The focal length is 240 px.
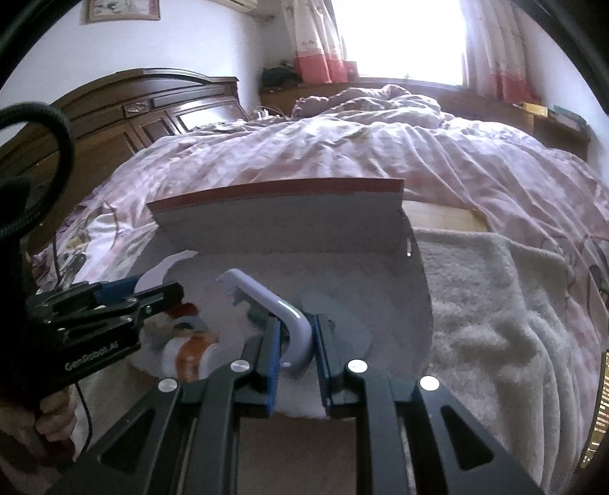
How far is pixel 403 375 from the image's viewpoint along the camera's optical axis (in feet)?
0.474

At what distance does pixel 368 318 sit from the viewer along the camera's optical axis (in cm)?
18.7

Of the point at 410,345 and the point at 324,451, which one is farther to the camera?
the point at 410,345

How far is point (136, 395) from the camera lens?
0.154 meters

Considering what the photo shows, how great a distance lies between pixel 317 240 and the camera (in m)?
0.238

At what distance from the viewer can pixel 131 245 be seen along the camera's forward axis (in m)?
0.351

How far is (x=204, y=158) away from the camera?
602 mm

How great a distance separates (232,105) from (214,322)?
6.050ft

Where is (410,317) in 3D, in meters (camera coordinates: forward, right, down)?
(0.168, 0.085, 0.054)

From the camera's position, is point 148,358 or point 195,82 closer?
point 148,358

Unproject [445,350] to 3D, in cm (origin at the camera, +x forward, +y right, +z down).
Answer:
(15.3, 11.5, 8.1)

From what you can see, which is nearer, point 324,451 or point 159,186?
point 324,451

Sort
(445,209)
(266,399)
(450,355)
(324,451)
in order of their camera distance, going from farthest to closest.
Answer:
(445,209) → (450,355) → (324,451) → (266,399)

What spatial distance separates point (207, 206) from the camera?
225 mm

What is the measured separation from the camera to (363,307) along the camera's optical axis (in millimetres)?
195

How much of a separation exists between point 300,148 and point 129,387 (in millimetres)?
475

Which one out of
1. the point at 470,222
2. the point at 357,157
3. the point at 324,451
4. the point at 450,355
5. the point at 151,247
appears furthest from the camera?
the point at 357,157

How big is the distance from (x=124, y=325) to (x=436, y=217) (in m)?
0.333

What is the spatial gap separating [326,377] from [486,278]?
0.214 m

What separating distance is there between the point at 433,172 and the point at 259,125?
0.857 m

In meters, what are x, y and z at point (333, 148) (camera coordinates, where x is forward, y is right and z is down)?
(0.428, 0.057, -0.191)

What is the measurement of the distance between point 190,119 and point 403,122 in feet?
3.872

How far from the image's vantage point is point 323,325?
0.341 ft
